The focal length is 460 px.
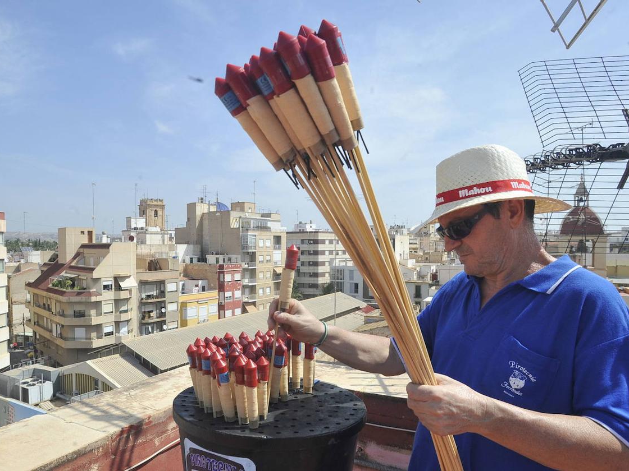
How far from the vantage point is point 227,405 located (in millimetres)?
1412

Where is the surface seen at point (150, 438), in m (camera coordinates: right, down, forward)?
(-0.74, 0.92, 2.07)

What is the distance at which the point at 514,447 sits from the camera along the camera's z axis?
1.08 metres

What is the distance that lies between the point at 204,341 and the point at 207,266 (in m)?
32.3

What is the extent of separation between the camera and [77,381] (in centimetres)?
1758

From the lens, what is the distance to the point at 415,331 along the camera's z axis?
51.4 inches

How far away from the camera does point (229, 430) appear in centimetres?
135

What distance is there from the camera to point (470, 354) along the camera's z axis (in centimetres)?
141

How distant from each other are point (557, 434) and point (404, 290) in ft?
1.62

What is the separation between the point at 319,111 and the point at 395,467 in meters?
2.04

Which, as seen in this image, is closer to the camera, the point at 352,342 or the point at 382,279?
the point at 382,279

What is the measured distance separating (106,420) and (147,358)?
54.6ft

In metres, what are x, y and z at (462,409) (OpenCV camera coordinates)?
(0.35, 0.42, 1.09)

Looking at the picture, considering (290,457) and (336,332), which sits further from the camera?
(336,332)

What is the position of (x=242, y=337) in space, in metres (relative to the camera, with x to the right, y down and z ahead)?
(-0.29, 0.41, 1.82)

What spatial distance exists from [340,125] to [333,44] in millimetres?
203

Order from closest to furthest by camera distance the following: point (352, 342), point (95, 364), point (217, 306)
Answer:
point (352, 342)
point (95, 364)
point (217, 306)

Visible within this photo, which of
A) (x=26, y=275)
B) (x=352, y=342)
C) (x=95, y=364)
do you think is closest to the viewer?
(x=352, y=342)

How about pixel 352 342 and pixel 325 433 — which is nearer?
pixel 325 433

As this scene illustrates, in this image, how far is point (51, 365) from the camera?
87.1ft

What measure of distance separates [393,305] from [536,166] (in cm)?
588

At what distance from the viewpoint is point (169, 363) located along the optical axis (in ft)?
56.8

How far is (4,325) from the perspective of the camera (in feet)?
72.1
